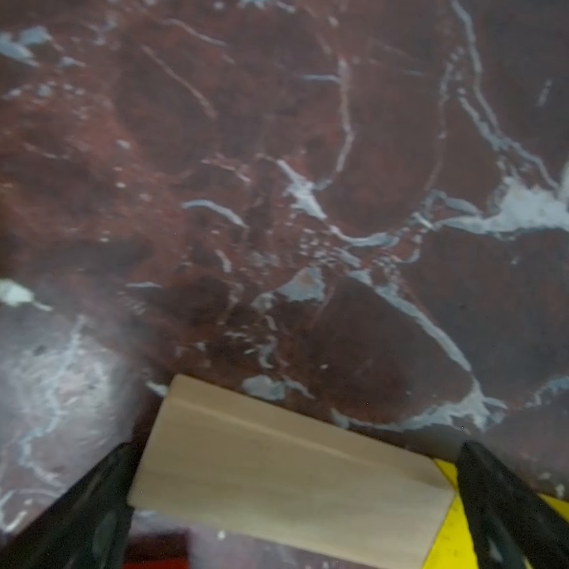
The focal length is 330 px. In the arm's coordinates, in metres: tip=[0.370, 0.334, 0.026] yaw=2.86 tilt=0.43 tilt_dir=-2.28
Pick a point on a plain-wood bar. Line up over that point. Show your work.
Plain-wood bar: pixel (288, 486)
Where the gripper would land: (299, 458)
Error right in the image: about -0.003 m
Error up in the image: about -0.003 m
Image right, in the arm's axes = (cos(yaw), sin(yaw)) = (cos(2.86), sin(2.86)) = (-0.961, 0.278)
Image up, in the arm's axes = (-sin(yaw), cos(yaw)) = (-0.278, -0.961)
Move = error right * image right + error up * image up = -0.003 * (-0.961, 0.278) + (-0.003) * (-0.278, -0.961) = (0.004, 0.002) m
Goal = tip + move = (0.370, 0.334) + (0.004, 0.002) = (0.374, 0.336) m
Length of the move = sqrt(0.004^2 + 0.002^2) = 0.004 m
Lined up already (within 0.02 m)? 0.004 < 0.02, so yes
